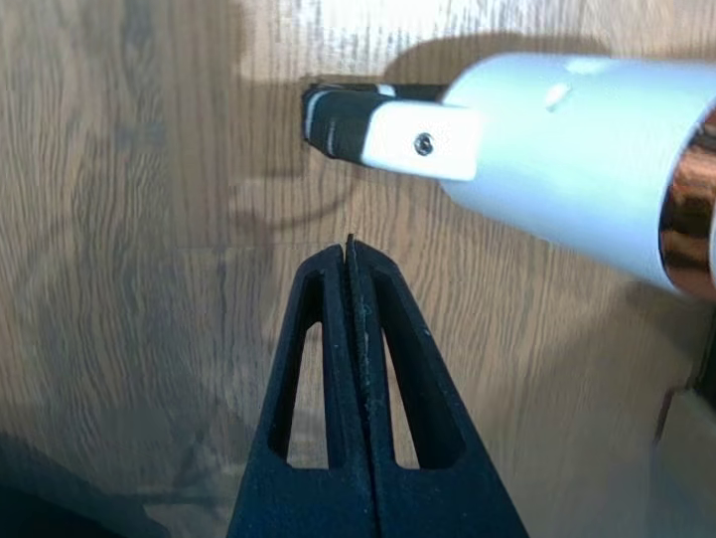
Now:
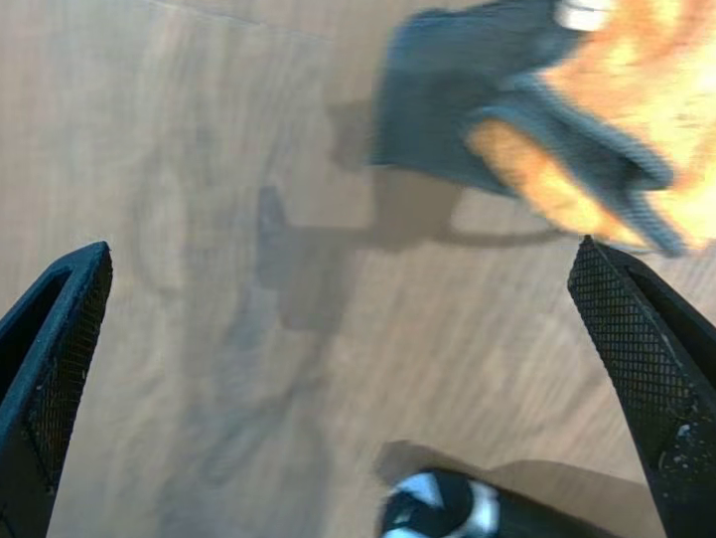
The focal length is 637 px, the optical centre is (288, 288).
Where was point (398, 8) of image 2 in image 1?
out of view
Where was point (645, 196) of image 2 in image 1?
out of view
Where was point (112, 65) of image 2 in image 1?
out of view
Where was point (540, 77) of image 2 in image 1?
out of view
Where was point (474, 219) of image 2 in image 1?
out of view
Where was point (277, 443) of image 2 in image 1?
[199, 129]
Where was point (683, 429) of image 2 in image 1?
on the gripper
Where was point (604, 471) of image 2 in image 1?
[467, 34]
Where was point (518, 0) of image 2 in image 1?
out of view
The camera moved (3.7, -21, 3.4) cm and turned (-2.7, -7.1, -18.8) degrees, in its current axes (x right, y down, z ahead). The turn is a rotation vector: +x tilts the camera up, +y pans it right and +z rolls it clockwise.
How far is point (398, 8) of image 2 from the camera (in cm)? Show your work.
In image 1: out of view, so can't triangulate
Depth: about 25.5 cm
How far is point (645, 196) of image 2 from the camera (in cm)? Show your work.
In image 1: out of view, so can't triangulate
Depth: about 22.1 cm
